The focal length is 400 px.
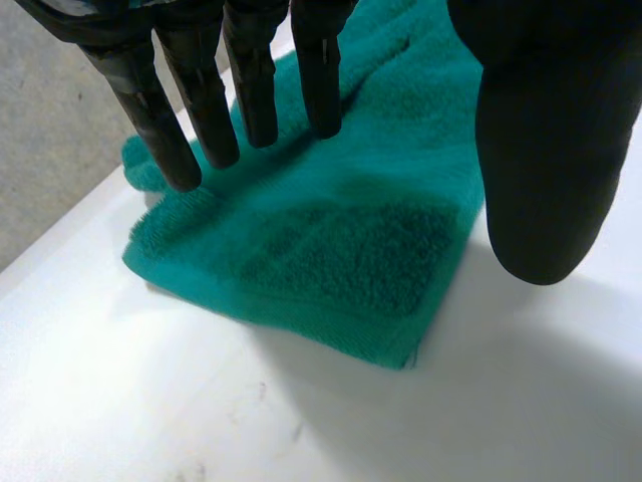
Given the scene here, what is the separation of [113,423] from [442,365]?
150mm

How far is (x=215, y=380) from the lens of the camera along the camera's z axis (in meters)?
0.159

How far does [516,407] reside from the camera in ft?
0.329

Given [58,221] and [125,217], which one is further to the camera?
[58,221]

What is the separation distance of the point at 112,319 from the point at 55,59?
0.467m

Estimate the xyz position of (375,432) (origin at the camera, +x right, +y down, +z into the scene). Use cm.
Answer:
(1.5, 5.4, 11.2)

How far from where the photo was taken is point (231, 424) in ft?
0.459

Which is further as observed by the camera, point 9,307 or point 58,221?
point 58,221

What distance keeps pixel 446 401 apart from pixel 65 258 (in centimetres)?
41.0

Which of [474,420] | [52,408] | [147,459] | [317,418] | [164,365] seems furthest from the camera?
[52,408]

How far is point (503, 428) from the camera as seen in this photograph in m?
0.099

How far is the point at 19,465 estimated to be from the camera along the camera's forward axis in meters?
0.197

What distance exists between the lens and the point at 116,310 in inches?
9.81

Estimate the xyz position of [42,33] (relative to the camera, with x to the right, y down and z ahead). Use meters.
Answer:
(-0.365, -0.276, 0.511)

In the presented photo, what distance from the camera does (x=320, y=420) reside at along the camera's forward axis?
123mm

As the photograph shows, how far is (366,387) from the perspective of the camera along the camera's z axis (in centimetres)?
12.3

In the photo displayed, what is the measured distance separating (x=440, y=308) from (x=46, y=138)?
619 millimetres
